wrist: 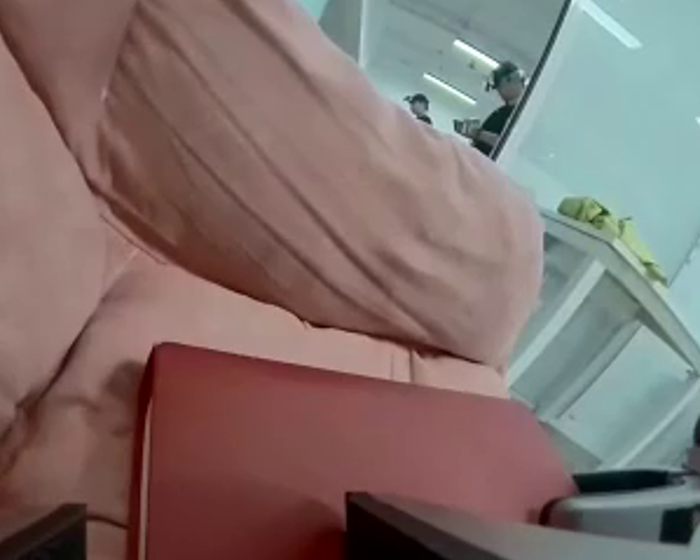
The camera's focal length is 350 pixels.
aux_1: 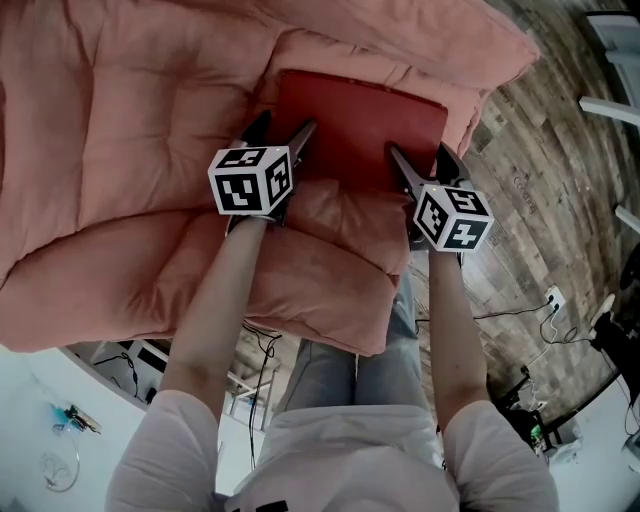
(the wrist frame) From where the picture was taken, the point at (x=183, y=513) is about 8.3 cm away.
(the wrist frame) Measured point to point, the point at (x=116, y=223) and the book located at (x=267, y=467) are 15.5 cm apart.
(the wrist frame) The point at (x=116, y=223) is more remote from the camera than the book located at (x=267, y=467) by 6.0 cm.
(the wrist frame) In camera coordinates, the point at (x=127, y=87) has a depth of 15.6 cm.
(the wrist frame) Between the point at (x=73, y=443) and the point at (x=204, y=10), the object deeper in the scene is the point at (x=204, y=10).
